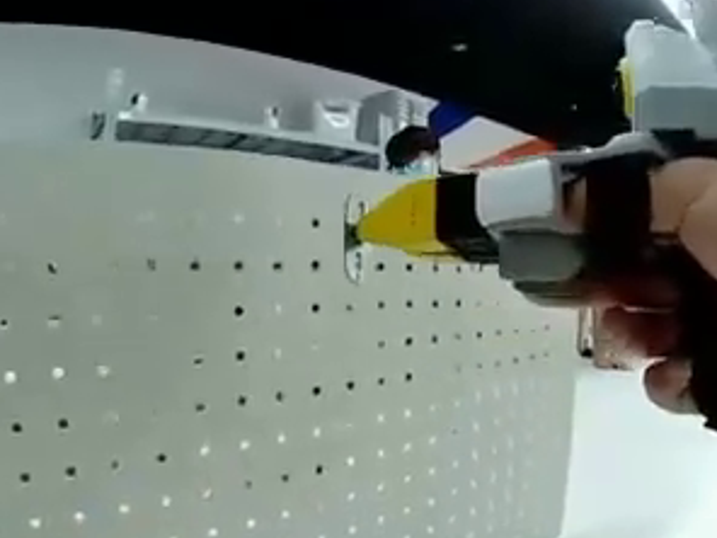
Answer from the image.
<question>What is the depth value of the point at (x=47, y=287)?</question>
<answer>8.7 in.</answer>
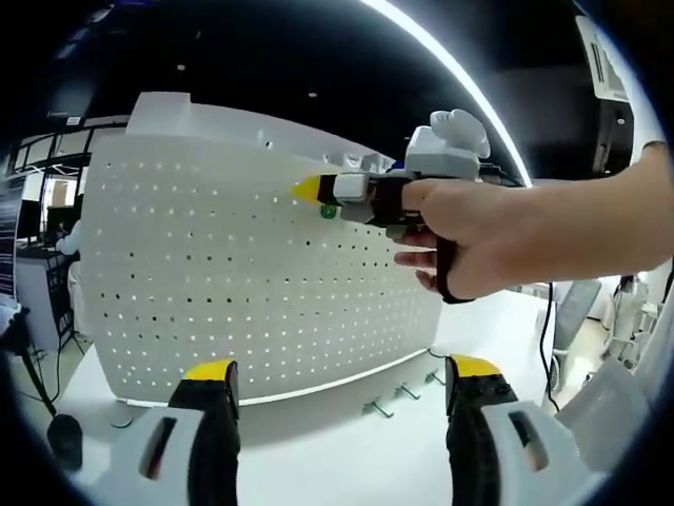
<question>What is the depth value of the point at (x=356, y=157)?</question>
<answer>103.6 in.</answer>
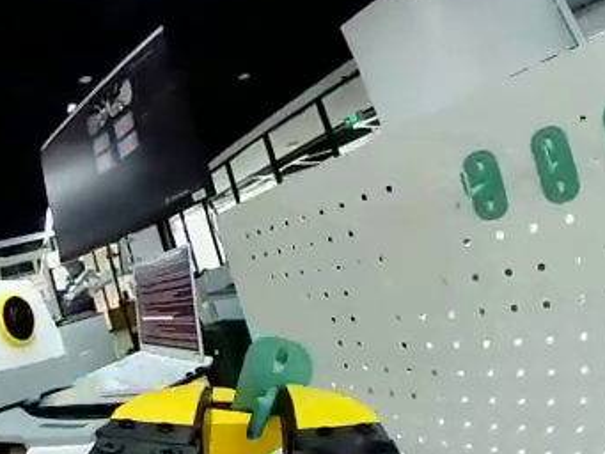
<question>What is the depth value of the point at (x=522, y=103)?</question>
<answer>7.6 in.</answer>
